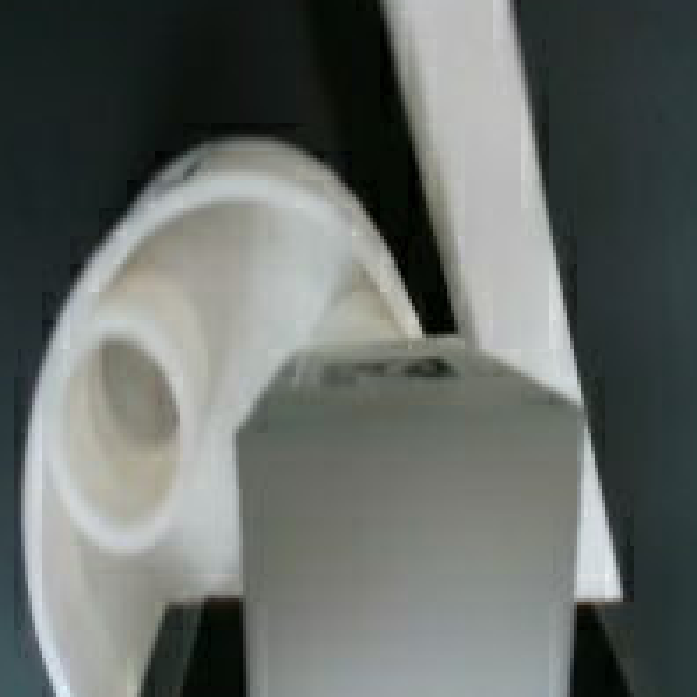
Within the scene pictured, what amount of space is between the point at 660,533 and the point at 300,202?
13.6 cm

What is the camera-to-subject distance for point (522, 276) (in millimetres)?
134

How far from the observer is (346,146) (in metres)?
0.148

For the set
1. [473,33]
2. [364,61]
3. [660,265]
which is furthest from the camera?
[660,265]

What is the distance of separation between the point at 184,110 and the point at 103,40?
0.021 m

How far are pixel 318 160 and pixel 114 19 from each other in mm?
53

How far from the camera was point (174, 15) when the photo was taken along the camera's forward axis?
0.453 feet

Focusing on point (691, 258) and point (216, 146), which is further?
point (691, 258)

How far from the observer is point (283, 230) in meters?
0.147

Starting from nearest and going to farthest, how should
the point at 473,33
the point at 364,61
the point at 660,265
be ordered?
the point at 473,33
the point at 364,61
the point at 660,265

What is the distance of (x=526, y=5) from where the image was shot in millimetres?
145

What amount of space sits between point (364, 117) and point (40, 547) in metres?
0.102

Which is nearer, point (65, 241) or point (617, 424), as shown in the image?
point (65, 241)

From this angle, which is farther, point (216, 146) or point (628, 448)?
point (628, 448)

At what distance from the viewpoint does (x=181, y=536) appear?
162 mm

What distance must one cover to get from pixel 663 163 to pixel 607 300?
26 millimetres

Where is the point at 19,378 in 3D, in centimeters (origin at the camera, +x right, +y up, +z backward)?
(-8.9, -0.5, -15.3)

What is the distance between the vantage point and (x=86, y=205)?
0.145 metres

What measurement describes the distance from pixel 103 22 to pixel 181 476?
65mm

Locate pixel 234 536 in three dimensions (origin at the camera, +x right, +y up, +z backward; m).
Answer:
(-0.033, -0.031, -0.164)

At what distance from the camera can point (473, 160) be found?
128 millimetres

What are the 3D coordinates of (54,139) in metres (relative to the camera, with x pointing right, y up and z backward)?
(-0.074, 0.030, -0.141)

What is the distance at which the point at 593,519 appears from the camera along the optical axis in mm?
147
